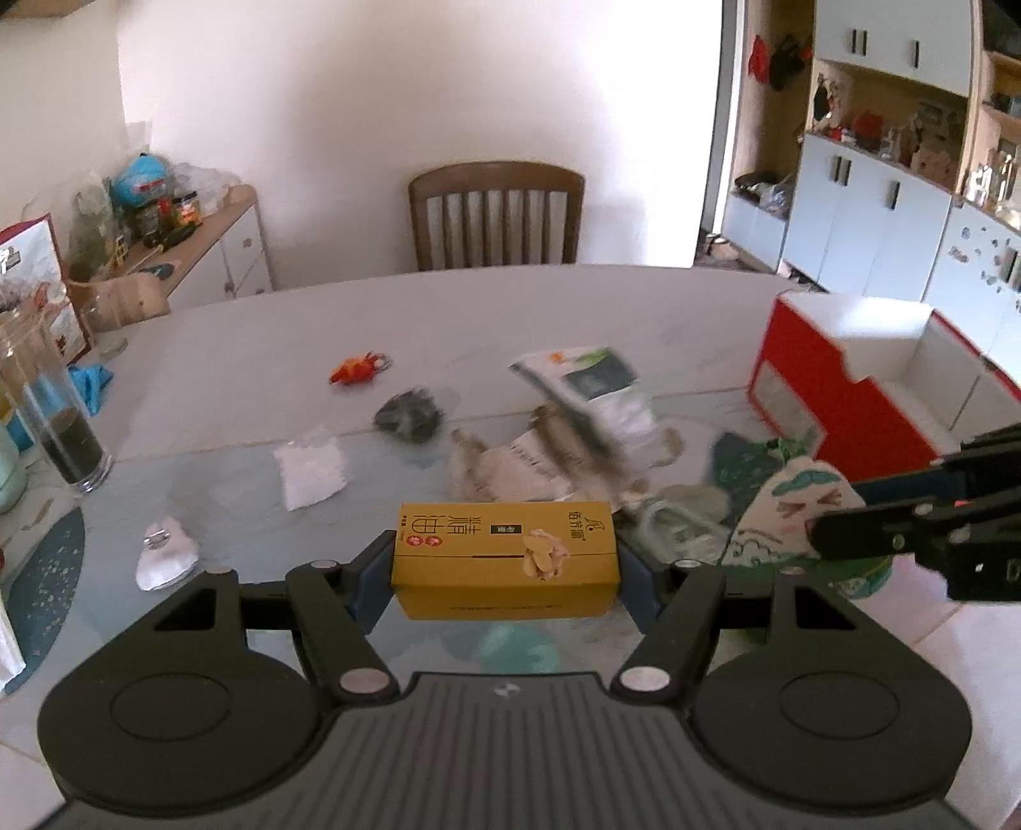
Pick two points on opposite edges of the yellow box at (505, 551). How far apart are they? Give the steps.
Actual span ≈ 3.8 cm
Opposite edges: (505, 503), (506, 621)
Span in pixels = √((506 − 505)² + (621 − 503)²) = 118 px
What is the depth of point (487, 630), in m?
0.252
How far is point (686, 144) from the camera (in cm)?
114.0
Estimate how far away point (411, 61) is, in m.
0.882
